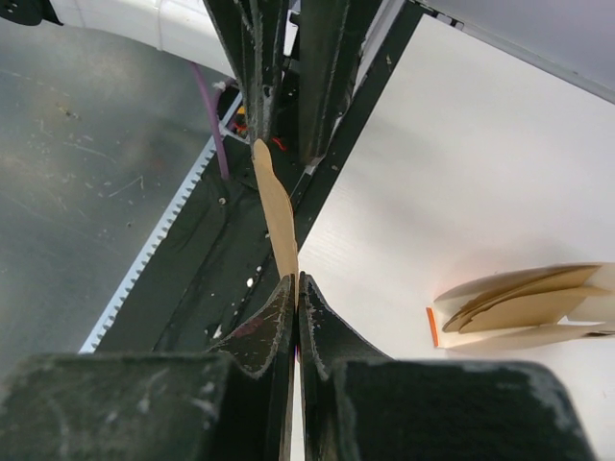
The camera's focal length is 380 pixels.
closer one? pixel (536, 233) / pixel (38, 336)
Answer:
pixel (38, 336)
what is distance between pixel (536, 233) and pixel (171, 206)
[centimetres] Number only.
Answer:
44.2
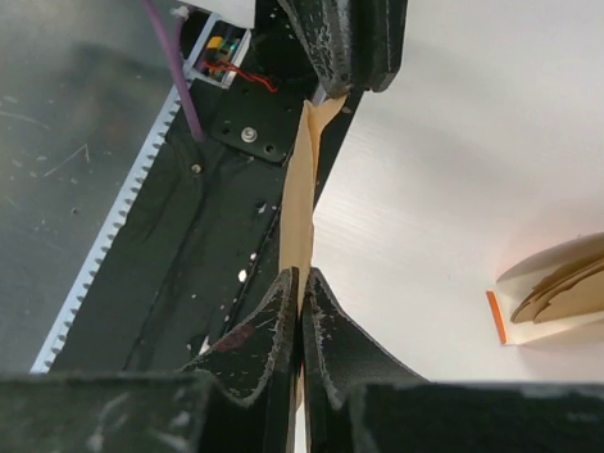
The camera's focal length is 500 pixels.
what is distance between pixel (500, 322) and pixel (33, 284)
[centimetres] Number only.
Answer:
38.3
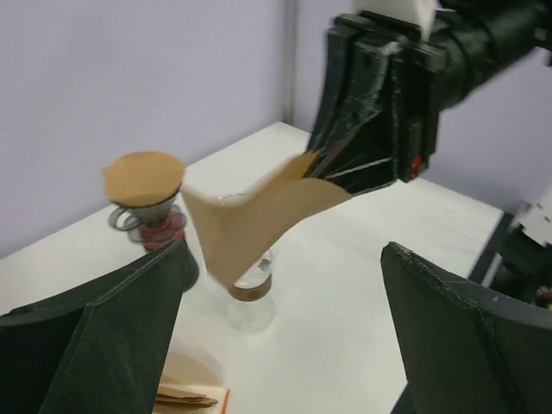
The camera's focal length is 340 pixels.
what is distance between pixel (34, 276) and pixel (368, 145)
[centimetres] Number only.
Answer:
67.8
